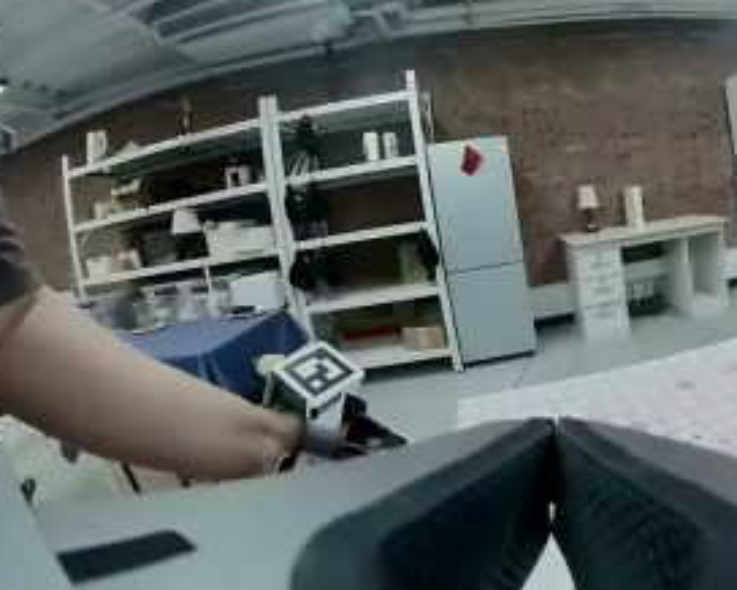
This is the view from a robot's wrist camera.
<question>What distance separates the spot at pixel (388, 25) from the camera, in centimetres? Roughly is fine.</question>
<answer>I'd say 281 centimetres.</answer>
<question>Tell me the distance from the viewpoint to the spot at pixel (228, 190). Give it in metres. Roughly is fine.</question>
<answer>That's 3.00 metres.</answer>
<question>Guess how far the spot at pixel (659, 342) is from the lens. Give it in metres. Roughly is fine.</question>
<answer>Depth: 2.21 metres.</answer>
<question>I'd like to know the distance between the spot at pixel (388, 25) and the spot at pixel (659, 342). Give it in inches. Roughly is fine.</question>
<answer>Around 121 inches, point to point.</answer>
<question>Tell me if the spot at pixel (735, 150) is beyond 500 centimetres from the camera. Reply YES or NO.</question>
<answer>NO</answer>
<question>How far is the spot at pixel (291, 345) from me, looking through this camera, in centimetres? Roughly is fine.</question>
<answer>Estimated at 198 centimetres.</answer>
